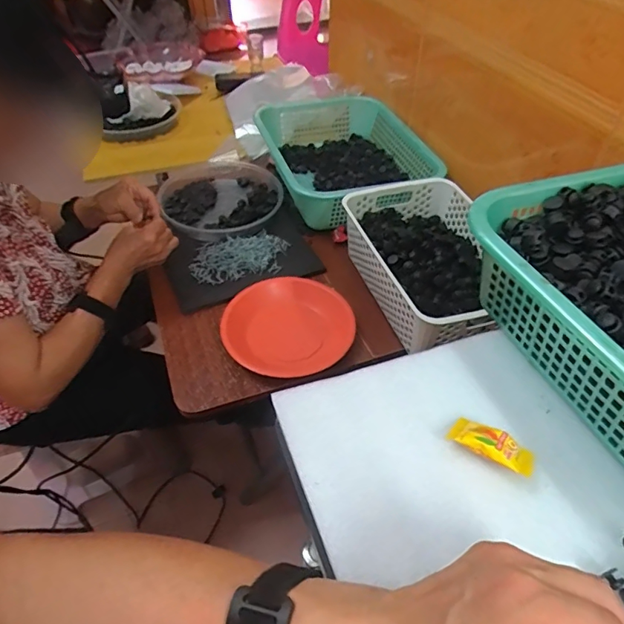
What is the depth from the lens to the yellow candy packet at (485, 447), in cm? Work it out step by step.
Opposite edges: (452, 425), (534, 463)
Real size across the view ≈ 6.7 cm
Size in the image = √((534 − 452)² + (463 − 425)²) = 90 px
Focal length ≈ 480 px
Distance = focal length × real size / size in the image = 480 × 6.7 / 90 = 35.7 cm
